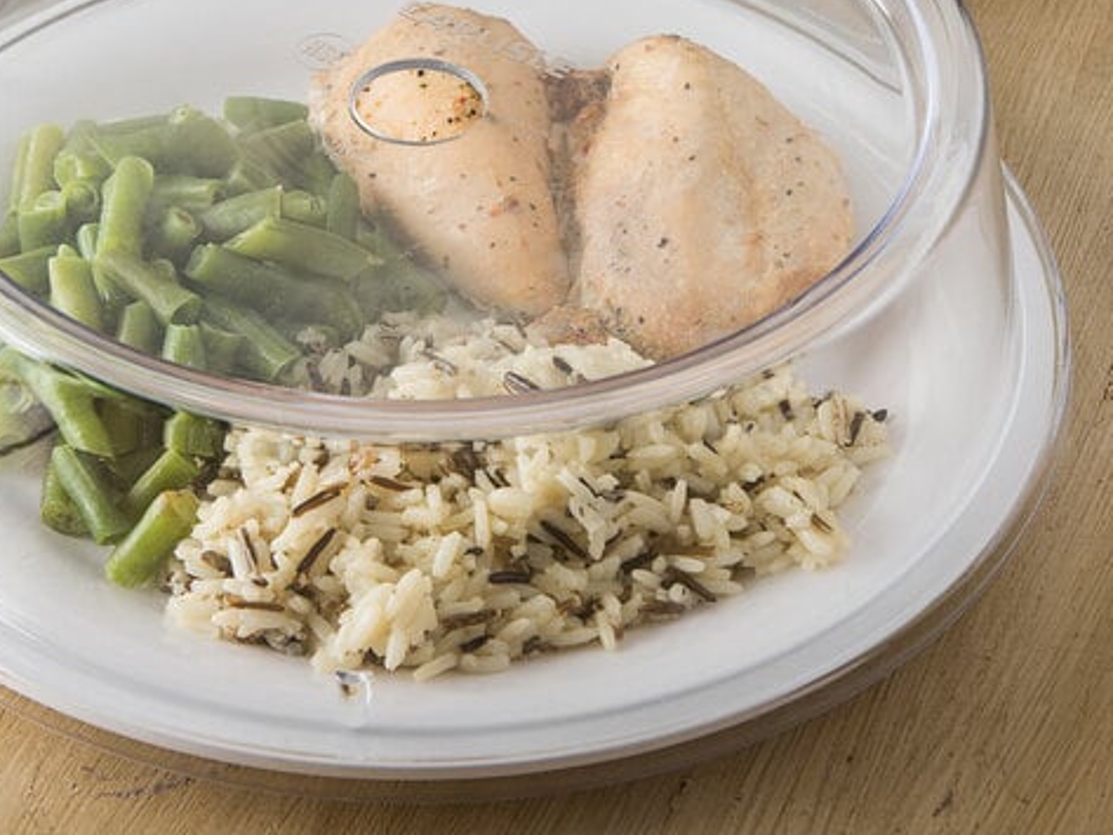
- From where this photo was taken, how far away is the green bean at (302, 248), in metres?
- 0.688 metres from the camera.
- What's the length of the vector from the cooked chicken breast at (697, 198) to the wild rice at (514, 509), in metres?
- It comes to 0.109 metres.
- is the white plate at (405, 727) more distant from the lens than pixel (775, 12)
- No.
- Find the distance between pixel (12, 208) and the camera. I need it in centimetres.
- Estimated at 70.2 centimetres.
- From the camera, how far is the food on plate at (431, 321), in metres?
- About 0.684 metres from the camera.
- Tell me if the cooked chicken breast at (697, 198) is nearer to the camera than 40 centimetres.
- No.
